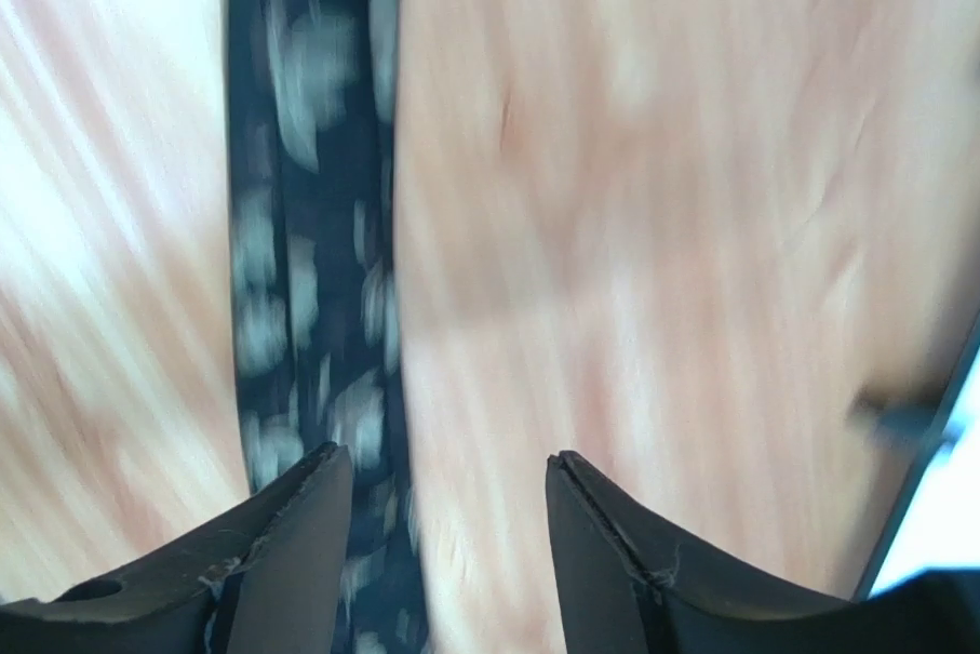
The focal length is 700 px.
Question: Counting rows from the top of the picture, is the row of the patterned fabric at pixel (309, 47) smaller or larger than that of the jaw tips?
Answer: smaller

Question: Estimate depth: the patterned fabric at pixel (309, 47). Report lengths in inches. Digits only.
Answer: 8.3

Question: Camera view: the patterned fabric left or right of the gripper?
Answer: left

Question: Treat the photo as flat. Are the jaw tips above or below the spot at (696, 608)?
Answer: above

